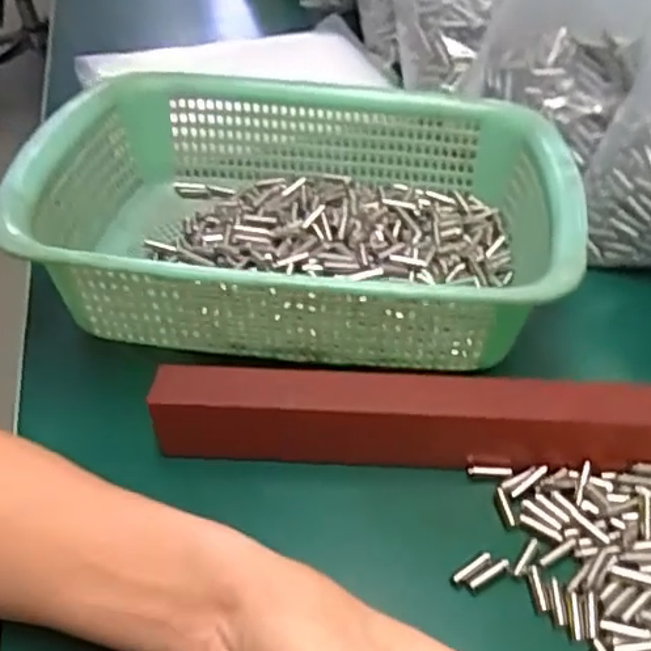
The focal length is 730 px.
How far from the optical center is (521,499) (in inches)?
12.96

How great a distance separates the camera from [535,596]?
0.952ft

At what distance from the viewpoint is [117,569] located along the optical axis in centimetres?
24.9

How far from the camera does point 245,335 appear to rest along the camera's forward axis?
0.39 metres

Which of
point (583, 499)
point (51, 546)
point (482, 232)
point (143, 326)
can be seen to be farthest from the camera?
point (482, 232)

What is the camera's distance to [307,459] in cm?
35.6

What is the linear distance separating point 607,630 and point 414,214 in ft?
0.90

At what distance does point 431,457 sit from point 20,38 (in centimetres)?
251.5

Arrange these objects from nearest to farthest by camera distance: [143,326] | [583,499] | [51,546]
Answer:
[51,546] < [583,499] < [143,326]

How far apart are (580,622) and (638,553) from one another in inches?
1.80

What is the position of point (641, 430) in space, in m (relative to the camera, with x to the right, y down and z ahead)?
(0.145, 0.049, 0.323)

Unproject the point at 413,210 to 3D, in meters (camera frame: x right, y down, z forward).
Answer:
(0.056, -0.068, 0.467)

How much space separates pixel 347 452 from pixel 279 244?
142 mm

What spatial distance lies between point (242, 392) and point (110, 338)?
10.1 centimetres

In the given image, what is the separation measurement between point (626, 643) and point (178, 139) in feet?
1.38

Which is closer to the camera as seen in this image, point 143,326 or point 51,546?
point 51,546

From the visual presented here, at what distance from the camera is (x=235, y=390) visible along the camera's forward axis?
1.118 ft

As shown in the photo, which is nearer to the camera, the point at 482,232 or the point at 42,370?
the point at 42,370

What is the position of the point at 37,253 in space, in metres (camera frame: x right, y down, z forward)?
(-0.131, -0.030, 0.351)

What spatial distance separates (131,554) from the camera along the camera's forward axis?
0.818 feet

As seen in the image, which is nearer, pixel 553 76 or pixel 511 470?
pixel 511 470

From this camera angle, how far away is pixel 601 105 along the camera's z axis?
19.74 inches

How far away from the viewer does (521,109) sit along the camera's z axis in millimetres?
493
